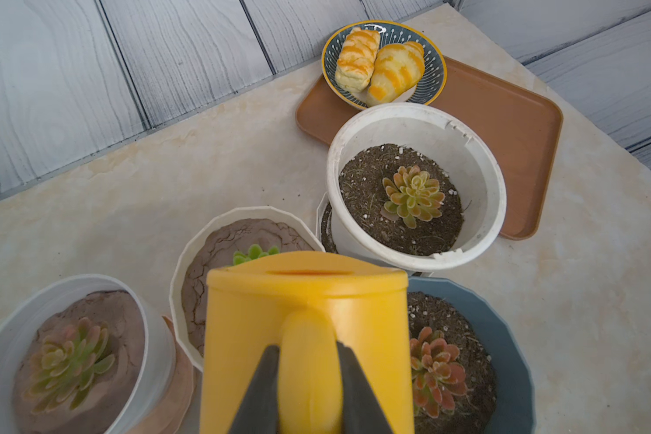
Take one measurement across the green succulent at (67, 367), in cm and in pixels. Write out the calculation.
Actual span ≈ 5.2 cm
Opposite edges: (42, 346), (91, 387)
Apparent span = √((91 - 42)² + (387 - 346)²) = 64 px
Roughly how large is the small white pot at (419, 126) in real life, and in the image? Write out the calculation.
Actual span ≈ 16.4 cm
Opposite edges: (329, 196), (502, 177)
Apparent span = √((502 - 329)² + (196 - 177)²) = 174 px
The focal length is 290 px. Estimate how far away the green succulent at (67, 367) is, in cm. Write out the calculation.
Depth = focal length × actual span / apparent span = 290 × 5.2 / 64 = 23.6 cm
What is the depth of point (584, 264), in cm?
38.9
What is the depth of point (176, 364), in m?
0.318
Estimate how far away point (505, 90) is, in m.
0.511
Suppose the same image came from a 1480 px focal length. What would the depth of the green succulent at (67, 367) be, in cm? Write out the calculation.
Depth = focal length × actual span / apparent span = 1480 × 5.2 / 64 = 120.2 cm
